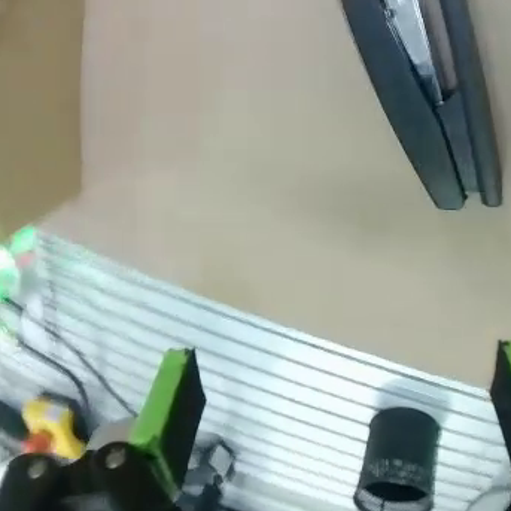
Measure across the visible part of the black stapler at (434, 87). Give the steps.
Actual size ≈ 4.9 cm
Edges: (381, 105), (483, 71)
Size in the image = √((483 - 381)² + (105 - 71)²) = 108 px
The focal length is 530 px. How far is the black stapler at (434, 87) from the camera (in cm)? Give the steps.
Depth = focal length · actual size / size in the image = 530 · 4.9 / 108 = 24.0 cm
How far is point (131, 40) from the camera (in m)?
0.280
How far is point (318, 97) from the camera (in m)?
0.270
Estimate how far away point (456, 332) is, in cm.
31.3
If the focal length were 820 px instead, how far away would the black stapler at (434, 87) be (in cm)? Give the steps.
Depth = focal length · actual size / size in the image = 820 · 4.9 / 108 = 37.2 cm
